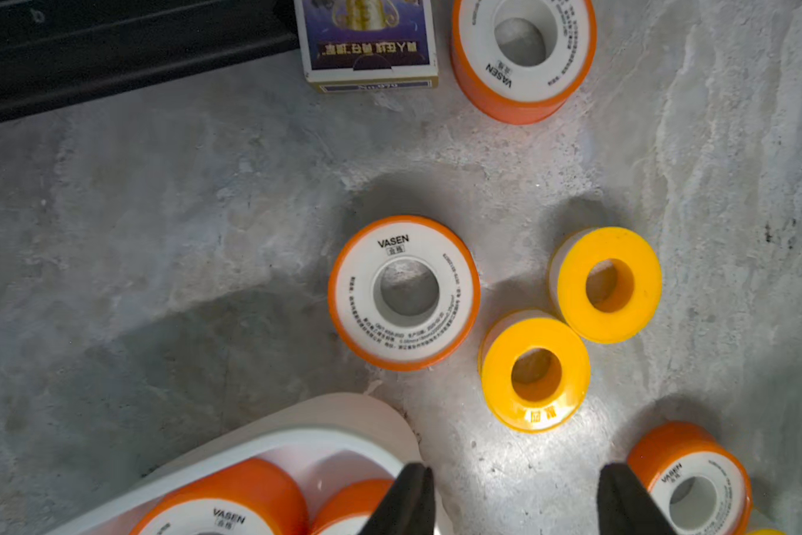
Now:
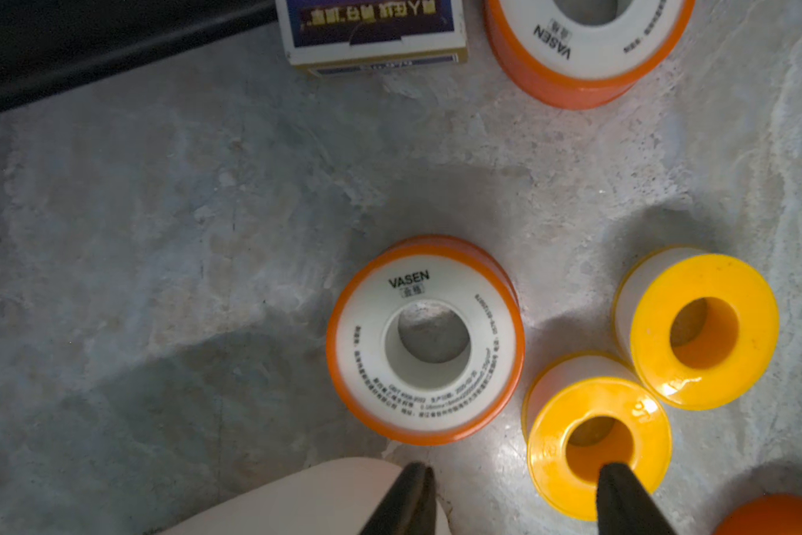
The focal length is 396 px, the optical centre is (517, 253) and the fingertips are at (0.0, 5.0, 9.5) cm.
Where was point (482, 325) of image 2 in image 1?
[448, 277]
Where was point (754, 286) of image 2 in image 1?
[643, 251]
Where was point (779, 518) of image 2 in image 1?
[675, 437]
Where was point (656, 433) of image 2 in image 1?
[578, 363]
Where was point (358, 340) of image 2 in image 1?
[353, 287]
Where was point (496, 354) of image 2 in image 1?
[458, 299]
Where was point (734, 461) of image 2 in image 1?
[641, 395]
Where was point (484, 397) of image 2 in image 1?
[449, 333]
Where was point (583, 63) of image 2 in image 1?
[521, 90]
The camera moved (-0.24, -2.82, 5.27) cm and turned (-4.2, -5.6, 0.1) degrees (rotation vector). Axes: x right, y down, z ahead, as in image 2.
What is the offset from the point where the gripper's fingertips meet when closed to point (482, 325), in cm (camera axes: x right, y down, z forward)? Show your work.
In image 1: (448, 277)
Lens distortion: small
Without the rotation = (448, 277) rotated by (4.2, 5.6, -0.1) degrees = (487, 248)
Parallax in y = 248 - 325 = -77 px
Pixels from centre = 248 - 253 = -5 px
Depth = (focal length * move down - pixels from centre * move ahead) / parallax = (396 * (-2.82) - (-5) * 5.27) / (-77) = (-1116.72 - (-26.35)) / (-77) = -1090.37 / (-77) = 14.2 cm
Right of the camera ≈ -1.3 cm
Down from the camera ≈ 2.4 cm
From the fingertips = (right, down, depth) - fingertips = (-1.3, 2.4, 14.2) - (0.0, 5.0, 9.5) = (-1.3, -2.6, 4.7) cm
Between the fingers? no
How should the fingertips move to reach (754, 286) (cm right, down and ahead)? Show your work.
In image 1: (643, 251)
Lens distortion: small
Without the rotation = (643, 251) rotated by (4.2, 5.6, -0.1) degrees = (688, 221)
Parallax in x = 688 - 754 = -66 px
Pixels from centre = 688 - 517 = 171 px
Depth = (focal length * move right - pixels from centre * move ahead) / parallax = (396 * (-0.24) - 171 * 5.27) / (-66) = (-95.04 - 901.17) / (-66) = -996.21 / (-66) = 15.1 cm
Right of the camera = (x - centre x) * depth / focal length = (754 - 517) * 15.1 / 396 = 9.0 cm
Down from the camera = (y - centre y) * depth / focal length = (286 - 253) * 15.1 / 396 = 1.3 cm
From the fingertips = (right, down, depth) - fingertips = (9.0, 1.3, 15.1) - (0.0, 5.0, 9.5) = (9.0, -3.7, 5.6) cm
Between the fingers? no
